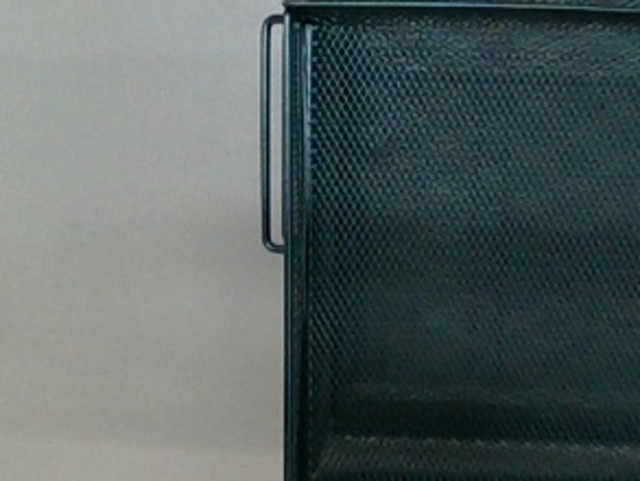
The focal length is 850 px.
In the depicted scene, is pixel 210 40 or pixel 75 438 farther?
pixel 75 438

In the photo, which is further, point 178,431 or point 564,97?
point 178,431

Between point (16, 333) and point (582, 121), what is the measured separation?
0.339 m

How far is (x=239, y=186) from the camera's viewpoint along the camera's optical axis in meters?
0.478

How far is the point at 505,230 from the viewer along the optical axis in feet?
1.475

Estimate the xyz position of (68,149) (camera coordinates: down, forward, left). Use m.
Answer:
(-0.050, 0.492, 0.136)

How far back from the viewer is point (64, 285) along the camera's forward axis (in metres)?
0.503

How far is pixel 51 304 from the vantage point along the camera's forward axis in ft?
1.661

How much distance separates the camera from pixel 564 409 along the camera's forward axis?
0.460 meters

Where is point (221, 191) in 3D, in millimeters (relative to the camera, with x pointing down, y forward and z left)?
(-27, 480, 52)

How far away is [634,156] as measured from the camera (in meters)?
0.433

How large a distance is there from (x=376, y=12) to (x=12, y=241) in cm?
29.1

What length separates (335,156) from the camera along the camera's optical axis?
0.346 metres

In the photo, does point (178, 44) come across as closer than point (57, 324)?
Yes

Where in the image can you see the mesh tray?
(603, 141)

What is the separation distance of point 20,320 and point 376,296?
20.4 cm

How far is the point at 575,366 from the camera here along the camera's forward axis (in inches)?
17.94

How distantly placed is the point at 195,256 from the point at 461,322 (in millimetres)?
153
